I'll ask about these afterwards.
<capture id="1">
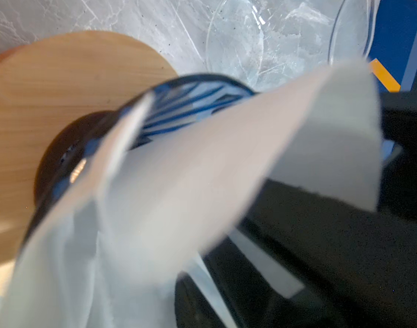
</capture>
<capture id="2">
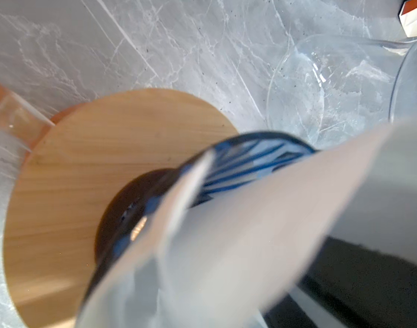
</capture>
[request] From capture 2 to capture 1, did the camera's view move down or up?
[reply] Down.
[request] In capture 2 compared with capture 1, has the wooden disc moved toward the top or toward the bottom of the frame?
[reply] Toward the bottom.
